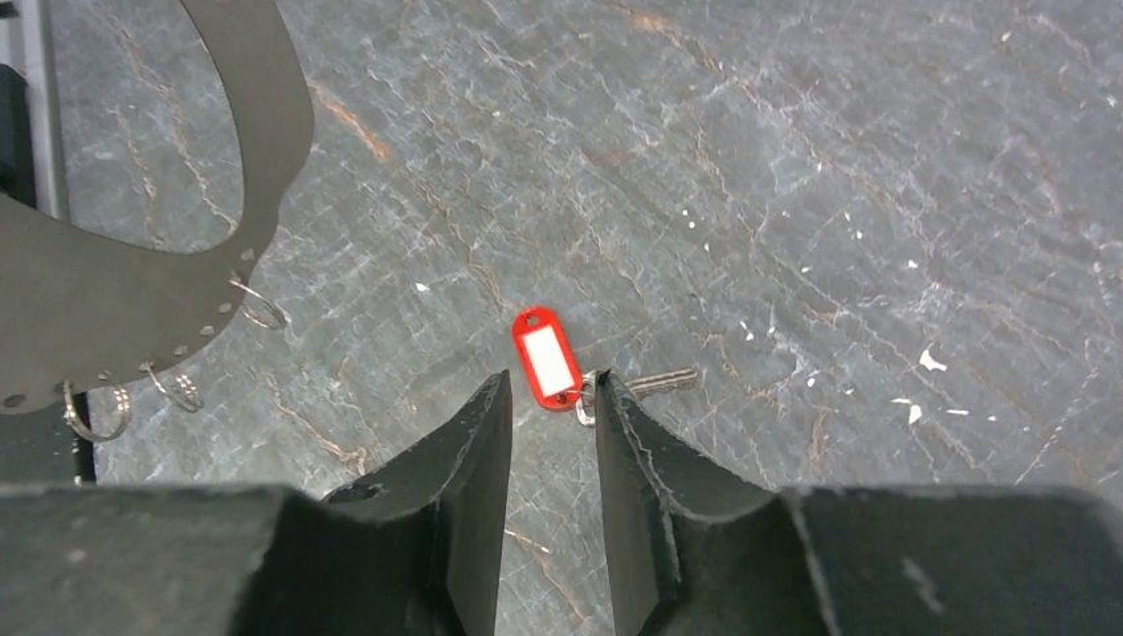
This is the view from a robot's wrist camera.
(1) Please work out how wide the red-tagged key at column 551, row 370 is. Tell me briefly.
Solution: About 2.1 cm across.
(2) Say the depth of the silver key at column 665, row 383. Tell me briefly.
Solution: The depth is 24.5 cm.
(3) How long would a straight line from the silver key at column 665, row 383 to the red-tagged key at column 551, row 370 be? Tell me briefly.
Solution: Straight line: 4.9 cm.
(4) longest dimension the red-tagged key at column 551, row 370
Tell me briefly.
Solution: 4.8 cm.
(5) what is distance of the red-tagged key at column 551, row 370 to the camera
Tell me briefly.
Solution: 24.3 cm, roughly.
